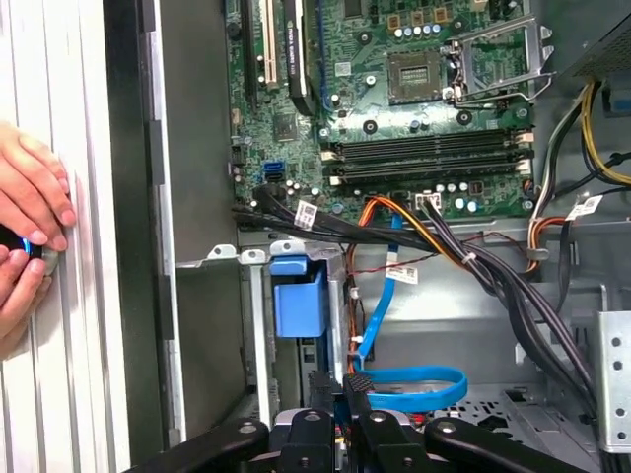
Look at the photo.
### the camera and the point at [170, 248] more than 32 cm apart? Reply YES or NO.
NO

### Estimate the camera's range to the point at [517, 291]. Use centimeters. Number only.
23.5

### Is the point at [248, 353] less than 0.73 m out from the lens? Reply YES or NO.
YES

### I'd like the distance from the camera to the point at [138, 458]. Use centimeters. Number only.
18.9

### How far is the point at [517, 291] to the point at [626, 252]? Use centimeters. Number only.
5.8

